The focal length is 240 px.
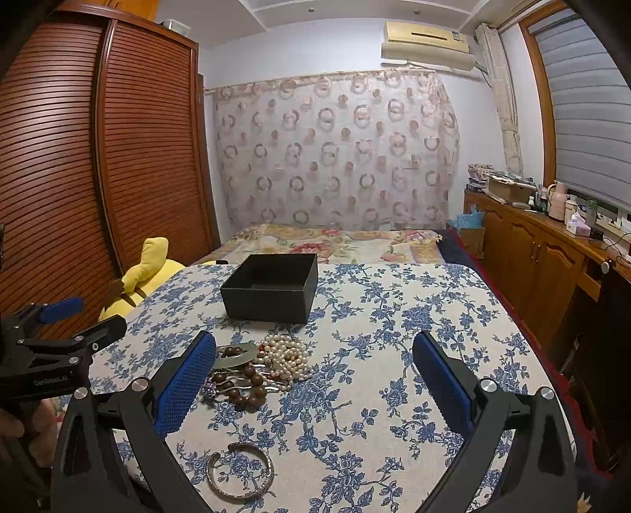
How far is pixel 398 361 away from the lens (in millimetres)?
260

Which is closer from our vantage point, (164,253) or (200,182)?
(164,253)

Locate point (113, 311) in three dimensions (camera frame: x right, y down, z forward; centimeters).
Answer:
(-57.6, 12.8, 51.3)

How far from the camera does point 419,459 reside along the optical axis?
0.480 feet

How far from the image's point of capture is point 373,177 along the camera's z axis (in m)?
2.046

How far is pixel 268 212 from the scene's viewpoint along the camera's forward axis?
91.56 inches

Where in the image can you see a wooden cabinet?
(544, 253)

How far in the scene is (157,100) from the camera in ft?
2.650

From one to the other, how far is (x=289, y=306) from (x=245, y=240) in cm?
121.8

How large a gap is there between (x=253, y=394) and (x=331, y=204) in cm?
211.2

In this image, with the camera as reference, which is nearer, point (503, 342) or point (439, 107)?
point (503, 342)

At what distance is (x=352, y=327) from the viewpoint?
327 millimetres

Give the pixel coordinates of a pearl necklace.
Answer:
(287, 355)

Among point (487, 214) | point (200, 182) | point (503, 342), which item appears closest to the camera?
point (503, 342)

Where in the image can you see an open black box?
[272, 287]

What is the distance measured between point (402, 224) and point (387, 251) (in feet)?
3.487

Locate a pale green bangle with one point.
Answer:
[237, 357]

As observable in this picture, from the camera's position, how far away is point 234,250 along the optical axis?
1331 millimetres

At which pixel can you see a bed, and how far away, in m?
(335,241), 1.442 m

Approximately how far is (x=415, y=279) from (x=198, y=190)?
52.81 inches

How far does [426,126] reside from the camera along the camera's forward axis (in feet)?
5.673

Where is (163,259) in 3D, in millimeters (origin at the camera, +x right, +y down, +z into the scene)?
(-521, -24, 725)

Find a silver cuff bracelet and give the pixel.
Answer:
(241,470)
